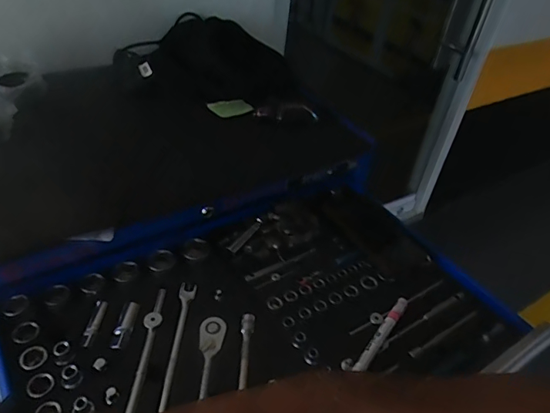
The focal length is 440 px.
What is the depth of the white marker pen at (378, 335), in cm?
57.4
